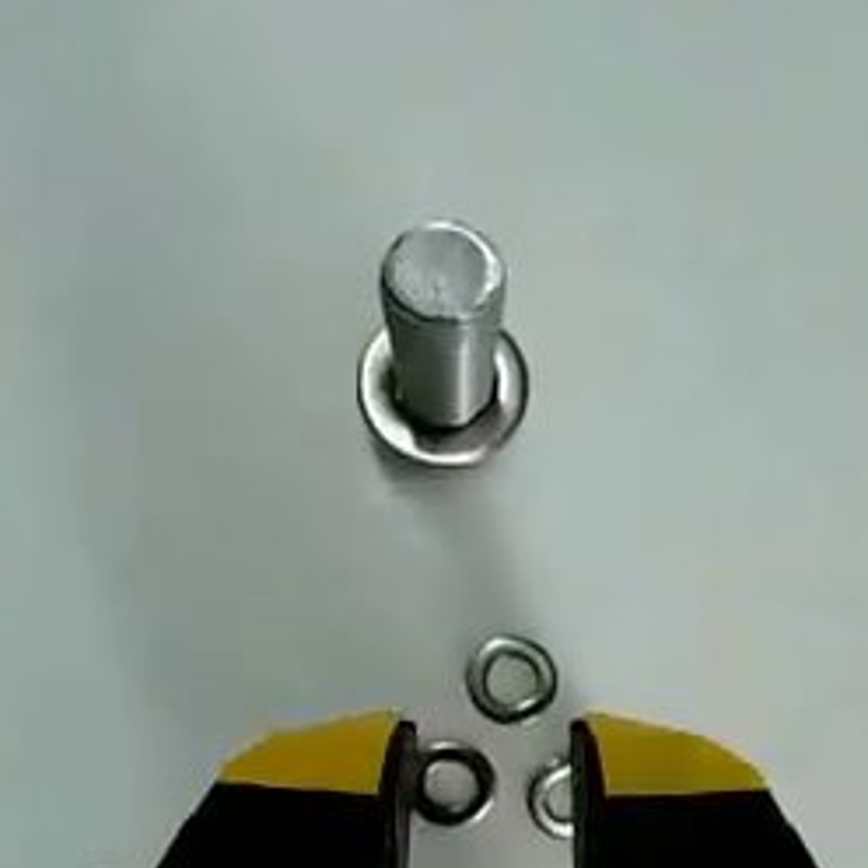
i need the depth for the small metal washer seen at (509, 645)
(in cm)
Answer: 15.2 cm
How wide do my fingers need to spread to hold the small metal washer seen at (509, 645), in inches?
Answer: 0.7 in
